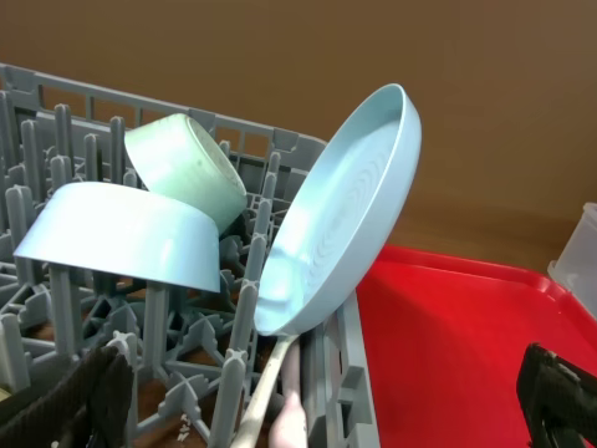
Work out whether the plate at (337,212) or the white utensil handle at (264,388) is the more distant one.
I'd go with the plate.
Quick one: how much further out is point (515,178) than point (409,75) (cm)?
Point (515,178) is farther by 9.8 cm.
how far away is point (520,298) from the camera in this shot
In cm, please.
About 45.1 cm from the camera.
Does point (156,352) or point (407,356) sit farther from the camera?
Point (407,356), I'd say.
